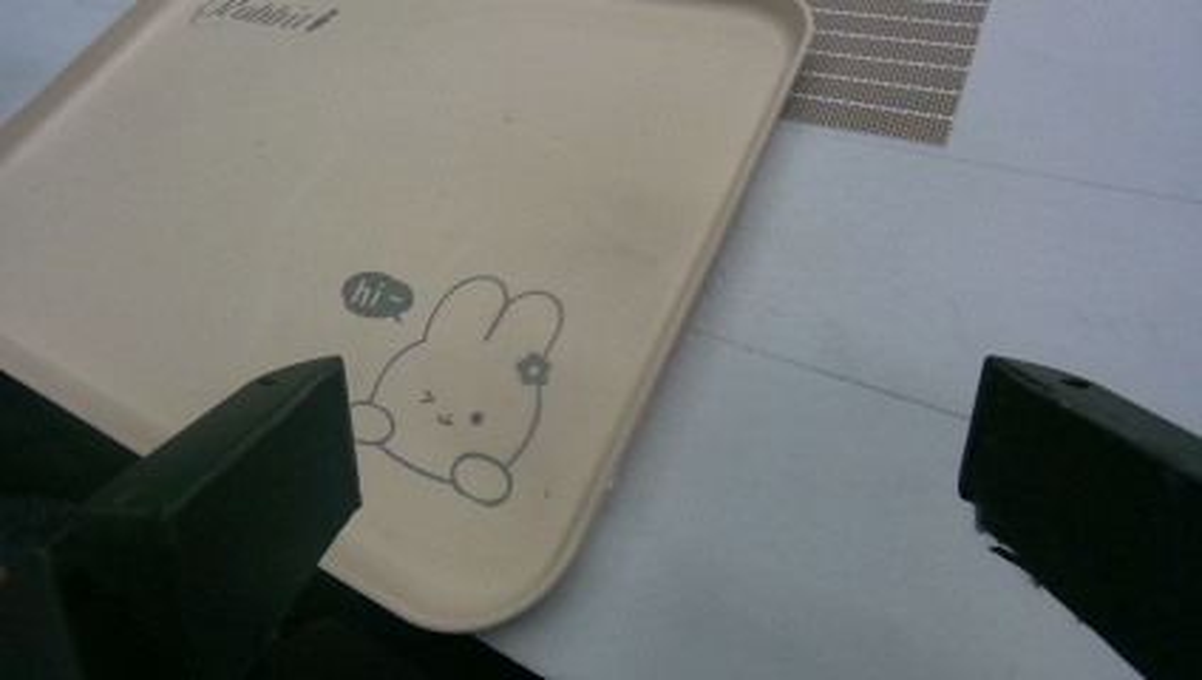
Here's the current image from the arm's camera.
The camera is 17.6cm above the table.
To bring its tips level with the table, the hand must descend 7.4cm.
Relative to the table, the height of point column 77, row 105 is 0.0cm.
